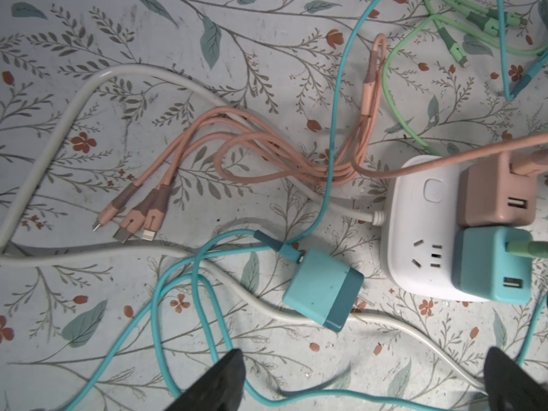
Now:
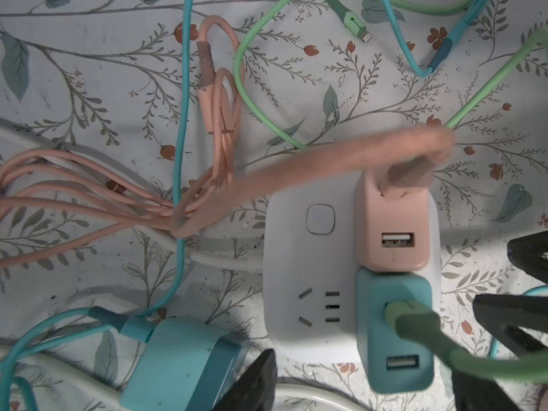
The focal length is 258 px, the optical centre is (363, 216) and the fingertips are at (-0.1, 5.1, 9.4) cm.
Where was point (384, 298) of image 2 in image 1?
[504, 239]
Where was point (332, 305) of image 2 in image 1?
[436, 254]
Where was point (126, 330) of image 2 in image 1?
[283, 251]
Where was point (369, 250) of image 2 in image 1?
[497, 207]
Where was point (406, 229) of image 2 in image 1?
[523, 197]
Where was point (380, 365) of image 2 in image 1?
[500, 282]
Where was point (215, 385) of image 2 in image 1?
[349, 299]
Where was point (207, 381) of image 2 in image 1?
[344, 295]
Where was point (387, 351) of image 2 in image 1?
[505, 273]
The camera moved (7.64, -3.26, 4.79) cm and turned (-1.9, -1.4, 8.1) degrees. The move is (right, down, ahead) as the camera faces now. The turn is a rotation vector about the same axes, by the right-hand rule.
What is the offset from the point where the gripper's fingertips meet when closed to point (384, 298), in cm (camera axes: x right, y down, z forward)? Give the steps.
Same point in image 1: (504, 239)
Lens distortion: small
With the camera's turn undone = (504, 239) rotated by (1.9, 1.4, -8.1) degrees = (513, 210)
Shift in x = 513 - 384 = 129 px
Pixels from centre = 513 - 363 = 150 px
Depth = (focal length * move right - pixels from centre * move ahead) / shift = (258 * 7.64 - 150 * 4.79) / 129 = (1971.12 - 718.5) / 129 = 1252.62 / 129 = 9.7 cm
Right of the camera ≈ 0.8 cm
Down from the camera ≈ 2.9 cm
From the fingertips = (right, down, depth) - fingertips = (0.8, 2.9, 9.7) - (-0.1, 5.1, 9.4) = (0.9, -2.2, 0.3) cm
Is that point where the fingertips would close? no
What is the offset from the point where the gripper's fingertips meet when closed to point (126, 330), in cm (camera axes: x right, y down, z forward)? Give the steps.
Same point in image 1: (283, 251)
Lens distortion: small
With the camera's turn undone = (283, 251) rotated by (1.9, 1.4, -8.1) degrees = (295, 252)
Shift in x = 295 - 126 = 169 px
Pixels from centre = 295 - 363 = -68 px
Depth = (focal length * move right - pixels from centre * move ahead) / shift = (258 * 7.64 - (-68) * 4.79) / 169 = (1971.12 - (-325.72)) / 169 = 2296.84 / 169 = 13.6 cm
Right of the camera ≈ -12.6 cm
Down from the camera ≈ 5.6 cm
From the fingertips = (right, down, depth) - fingertips = (-12.6, 5.6, 13.6) - (-0.1, 5.1, 9.4) = (-12.5, 0.5, 4.2) cm
Is that point where the fingertips would close? no
